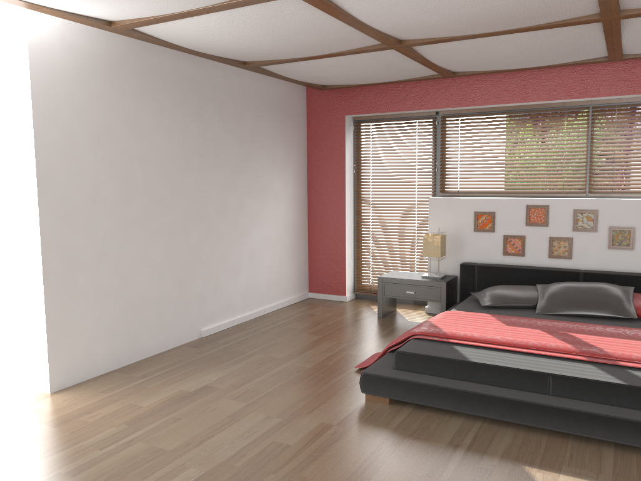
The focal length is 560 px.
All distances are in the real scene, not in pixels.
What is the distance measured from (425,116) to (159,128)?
9.44 feet

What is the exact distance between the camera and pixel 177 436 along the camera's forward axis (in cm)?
304

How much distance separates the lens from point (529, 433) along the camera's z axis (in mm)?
3049

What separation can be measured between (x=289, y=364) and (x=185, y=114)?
7.34 ft

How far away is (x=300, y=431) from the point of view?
310cm

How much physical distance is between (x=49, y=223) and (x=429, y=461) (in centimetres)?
274

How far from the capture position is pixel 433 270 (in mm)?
5745

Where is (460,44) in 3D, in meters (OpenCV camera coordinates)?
(1.02, -1.42, 4.03)

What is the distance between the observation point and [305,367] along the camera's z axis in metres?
4.14

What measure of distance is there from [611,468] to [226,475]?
1.85 m

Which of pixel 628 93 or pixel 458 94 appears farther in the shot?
pixel 458 94

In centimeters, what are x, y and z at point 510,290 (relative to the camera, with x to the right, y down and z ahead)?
(162, 42, 473)

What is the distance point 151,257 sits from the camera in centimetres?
441

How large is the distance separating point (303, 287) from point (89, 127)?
3.29 metres

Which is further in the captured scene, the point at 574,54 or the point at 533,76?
the point at 533,76

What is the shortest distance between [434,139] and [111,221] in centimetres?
341

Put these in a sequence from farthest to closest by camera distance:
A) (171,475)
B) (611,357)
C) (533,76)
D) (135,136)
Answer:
(533,76) > (135,136) > (611,357) > (171,475)

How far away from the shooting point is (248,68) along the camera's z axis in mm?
4830

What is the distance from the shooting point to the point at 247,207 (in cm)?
549

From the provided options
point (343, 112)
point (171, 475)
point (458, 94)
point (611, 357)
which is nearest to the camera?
point (171, 475)

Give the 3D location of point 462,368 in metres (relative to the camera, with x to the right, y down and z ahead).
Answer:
(0.85, 0.77, 3.33)

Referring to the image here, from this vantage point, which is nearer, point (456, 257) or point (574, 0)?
point (574, 0)

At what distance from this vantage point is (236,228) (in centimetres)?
536
